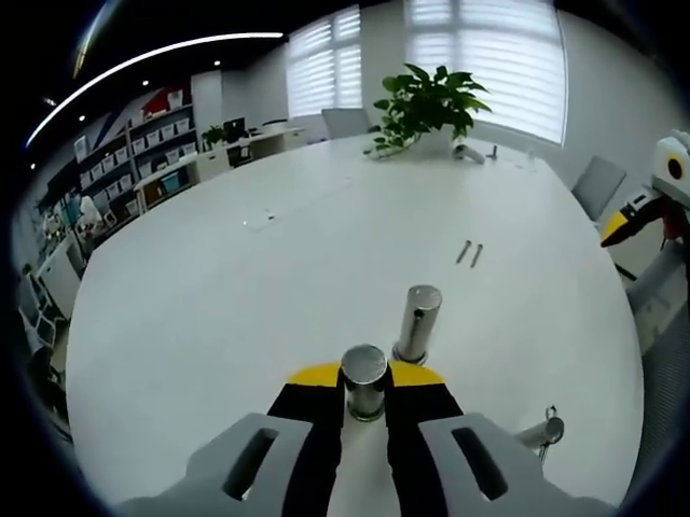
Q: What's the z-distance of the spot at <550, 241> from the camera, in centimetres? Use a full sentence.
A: The camera sees the spot at <550, 241> at a depth of 28.3 centimetres.
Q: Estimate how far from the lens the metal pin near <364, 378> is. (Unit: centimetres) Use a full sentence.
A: The range from the camera to the metal pin near <364, 378> is 9.2 centimetres.
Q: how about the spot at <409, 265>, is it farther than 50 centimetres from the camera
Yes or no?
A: No.
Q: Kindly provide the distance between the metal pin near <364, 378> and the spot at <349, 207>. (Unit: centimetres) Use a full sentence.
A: The distance from the metal pin near <364, 378> to the spot at <349, 207> is 31.5 centimetres.
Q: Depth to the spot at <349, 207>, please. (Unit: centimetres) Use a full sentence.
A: Measured from the camera, the spot at <349, 207> is 37.1 centimetres away.
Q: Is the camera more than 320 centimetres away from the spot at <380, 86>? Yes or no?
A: No.
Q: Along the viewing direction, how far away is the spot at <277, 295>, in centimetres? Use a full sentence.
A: The spot at <277, 295> lies at roughly 21.4 centimetres from the camera.
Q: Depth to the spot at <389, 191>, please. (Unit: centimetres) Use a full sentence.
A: Seen from the camera, the spot at <389, 191> lies at a depth of 42.7 centimetres.
